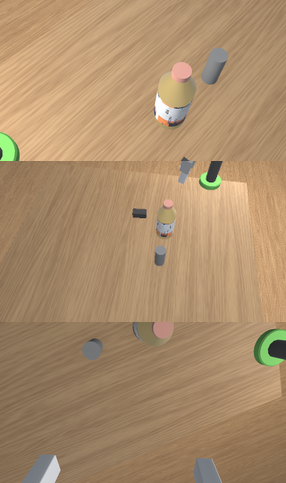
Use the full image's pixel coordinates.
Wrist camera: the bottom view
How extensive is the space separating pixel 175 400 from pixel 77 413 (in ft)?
0.837

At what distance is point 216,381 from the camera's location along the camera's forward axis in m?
0.506

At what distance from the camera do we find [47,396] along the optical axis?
0.458 meters

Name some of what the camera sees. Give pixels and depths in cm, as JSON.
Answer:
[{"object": "cylinder", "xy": [92, 349], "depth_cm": 35.4}, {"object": "bottle", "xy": [155, 328], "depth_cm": 28.1}]

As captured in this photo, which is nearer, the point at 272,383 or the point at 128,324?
the point at 128,324

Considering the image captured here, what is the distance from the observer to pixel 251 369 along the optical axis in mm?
507

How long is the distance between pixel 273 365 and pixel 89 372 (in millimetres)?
464

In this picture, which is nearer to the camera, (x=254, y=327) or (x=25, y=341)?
(x=25, y=341)

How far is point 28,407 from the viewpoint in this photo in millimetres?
461

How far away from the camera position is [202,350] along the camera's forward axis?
0.470 metres

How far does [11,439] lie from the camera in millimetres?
485

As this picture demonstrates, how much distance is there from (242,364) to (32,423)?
0.558m

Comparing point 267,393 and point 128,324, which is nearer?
point 128,324

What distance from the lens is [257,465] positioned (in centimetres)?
167.7

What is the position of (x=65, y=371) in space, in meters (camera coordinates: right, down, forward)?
(-0.179, -0.071, 0.442)

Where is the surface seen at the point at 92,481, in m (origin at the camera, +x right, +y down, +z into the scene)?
(-0.392, 0.618, 1.489)

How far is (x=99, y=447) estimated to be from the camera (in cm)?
53.0

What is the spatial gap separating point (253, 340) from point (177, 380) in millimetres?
214
